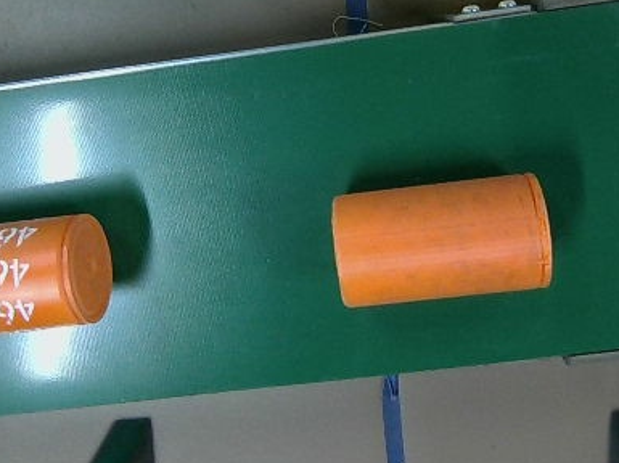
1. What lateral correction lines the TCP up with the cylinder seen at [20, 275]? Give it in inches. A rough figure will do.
left 5 inches
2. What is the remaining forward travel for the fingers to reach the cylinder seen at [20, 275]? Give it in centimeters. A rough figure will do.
14 centimeters
